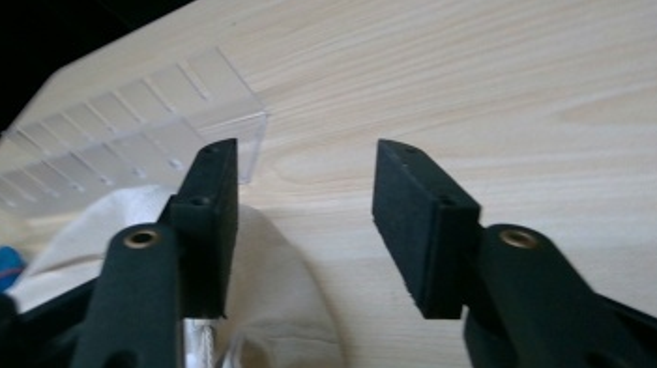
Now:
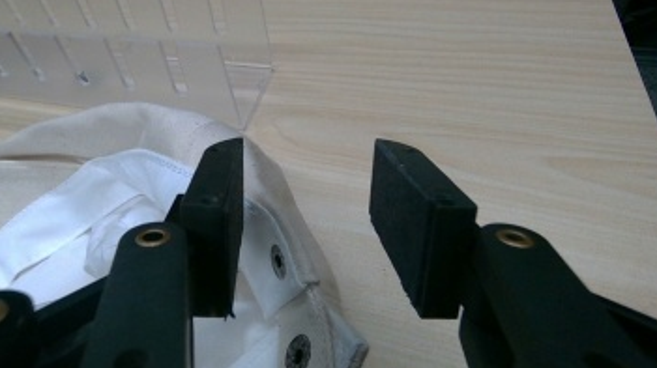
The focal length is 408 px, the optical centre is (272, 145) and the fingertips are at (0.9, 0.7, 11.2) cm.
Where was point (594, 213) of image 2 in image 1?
[630, 162]
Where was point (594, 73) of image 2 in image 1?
out of view
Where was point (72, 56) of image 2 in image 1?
[90, 165]
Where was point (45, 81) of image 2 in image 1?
[85, 191]
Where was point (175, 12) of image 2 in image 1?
[167, 96]
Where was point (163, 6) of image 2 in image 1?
[156, 94]
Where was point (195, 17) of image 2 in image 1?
[184, 94]
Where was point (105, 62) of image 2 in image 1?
[114, 161]
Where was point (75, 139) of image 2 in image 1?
[83, 240]
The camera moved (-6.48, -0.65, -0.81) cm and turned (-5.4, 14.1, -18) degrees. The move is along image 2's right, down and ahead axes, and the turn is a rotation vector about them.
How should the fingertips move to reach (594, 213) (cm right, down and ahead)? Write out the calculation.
Same point in image 1: (630, 162)
Lens distortion: small
Without the rotation = (630, 162) rotated by (5.4, -14.1, 18) degrees = (468, 202)
Disparity in x = 468 − 594 = -126 px
Pixels from centre = 468 − 272 = 196 px
Depth = (focal length × move right − pixels from centre × move ahead) ÷ disparity = (408 × (-6.48) − 196 × (-0.81)) ÷ (-126) = (-2643.84 − (-158.76)) ÷ (-126) = -2485.08 ÷ (-126) = 19.7 cm
Right of the camera ≈ 15.7 cm
Down from the camera ≈ 3.4 cm
Offset = (right, down, depth) − fingertips = (15.7, 3.4, 19.7) − (0.9, 0.7, 11.2) = (14.8, 2.7, 8.5) cm
Between the fingers? no
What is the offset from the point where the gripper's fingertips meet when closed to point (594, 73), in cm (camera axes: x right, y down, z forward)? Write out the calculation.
Same point in image 1: out of view, so can't triangulate
Depth ≈ 25.4 cm
Right of the camera ≈ 20.2 cm
Down from the camera ≈ -4.5 cm
Offset = (right, down, depth) − fingertips = (20.2, -4.5, 25.4) − (0.9, 0.7, 11.2) = (19.3, -5.2, 14.2) cm
Between the fingers? no
